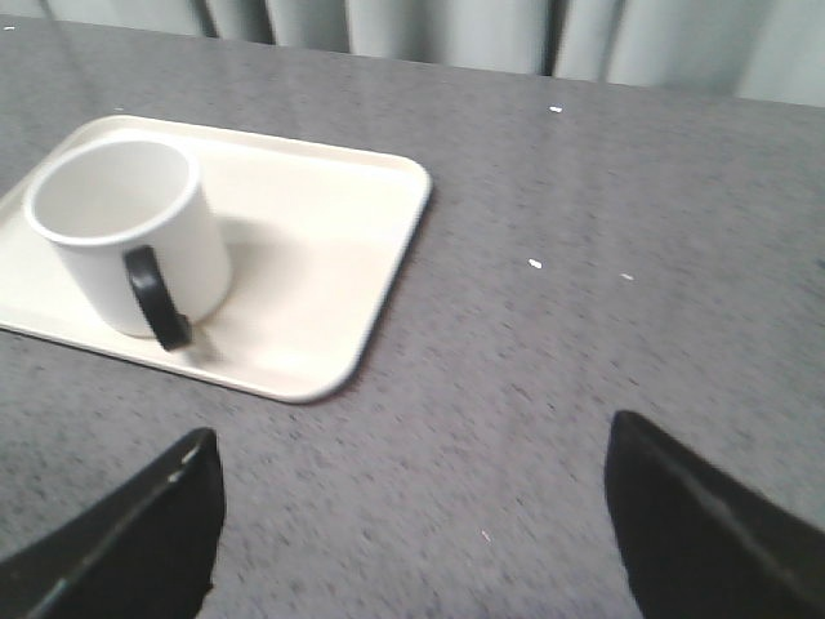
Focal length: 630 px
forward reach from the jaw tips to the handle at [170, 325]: 22 cm
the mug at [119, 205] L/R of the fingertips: left
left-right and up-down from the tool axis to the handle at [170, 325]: 13 cm to the left, then 6 cm down
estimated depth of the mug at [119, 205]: 41 cm
